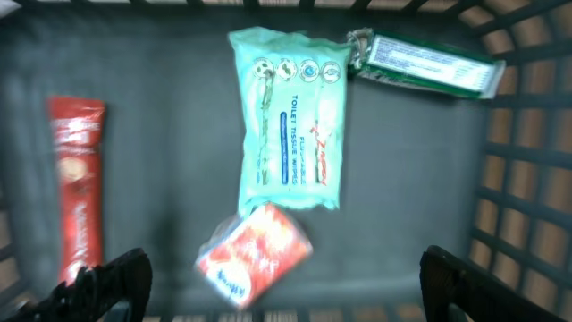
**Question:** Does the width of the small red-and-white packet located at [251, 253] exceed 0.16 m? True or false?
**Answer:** false

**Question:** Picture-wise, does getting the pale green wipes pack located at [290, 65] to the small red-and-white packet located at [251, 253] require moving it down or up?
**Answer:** down

